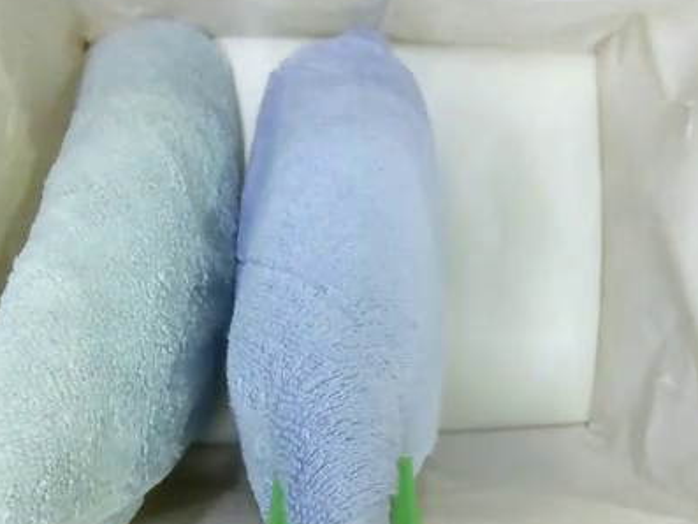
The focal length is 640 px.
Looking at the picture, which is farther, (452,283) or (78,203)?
(452,283)

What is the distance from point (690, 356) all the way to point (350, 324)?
0.553 ft

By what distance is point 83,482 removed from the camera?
13.5 cm

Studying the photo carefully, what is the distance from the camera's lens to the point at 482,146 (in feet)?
1.00

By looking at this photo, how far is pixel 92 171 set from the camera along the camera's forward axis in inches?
7.75

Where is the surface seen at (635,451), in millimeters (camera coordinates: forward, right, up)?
(267, 134, -85)

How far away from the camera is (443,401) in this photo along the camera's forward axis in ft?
1.03

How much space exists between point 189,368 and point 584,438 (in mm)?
211

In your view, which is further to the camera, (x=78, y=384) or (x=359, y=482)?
(x=78, y=384)

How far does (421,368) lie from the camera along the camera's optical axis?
6.26 inches

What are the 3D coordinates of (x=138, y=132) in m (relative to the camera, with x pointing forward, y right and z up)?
(0.211, -0.073, 0.046)

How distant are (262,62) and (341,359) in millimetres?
195

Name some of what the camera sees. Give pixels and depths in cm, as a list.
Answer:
- green towel (92, 331): 15.8 cm

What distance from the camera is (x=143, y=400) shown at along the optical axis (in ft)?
0.54

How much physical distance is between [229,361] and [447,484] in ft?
0.46

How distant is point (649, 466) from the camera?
0.25 metres

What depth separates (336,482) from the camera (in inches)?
4.84

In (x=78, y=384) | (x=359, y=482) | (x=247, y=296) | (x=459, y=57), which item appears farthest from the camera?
(x=459, y=57)
